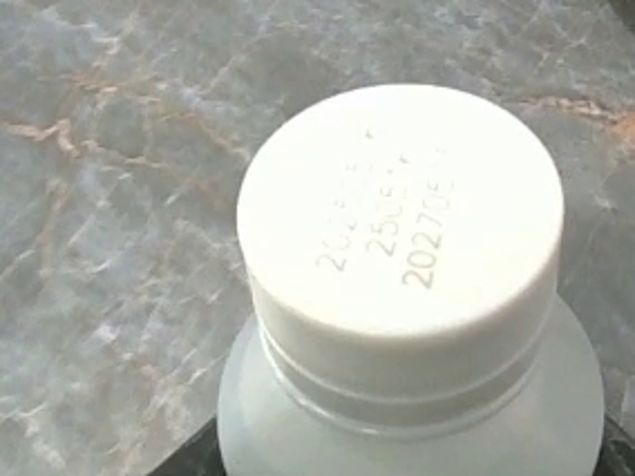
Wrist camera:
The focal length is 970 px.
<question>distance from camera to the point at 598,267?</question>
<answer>~0.192 m</answer>
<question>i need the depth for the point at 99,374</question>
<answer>~0.219 m</answer>
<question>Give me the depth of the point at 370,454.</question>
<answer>~0.094 m</answer>
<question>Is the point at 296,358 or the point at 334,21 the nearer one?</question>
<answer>the point at 296,358</answer>
